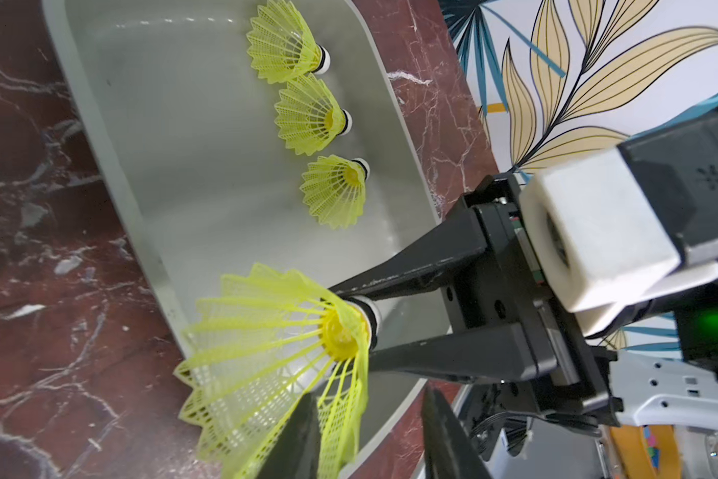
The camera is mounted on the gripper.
the small neon yellow-green plastic shuttlecock located at 288,54 - width: 6.1 cm.
the small neon yellow-green plastic shuttlecock located at 288,54 z distance from camera: 32.1 cm.
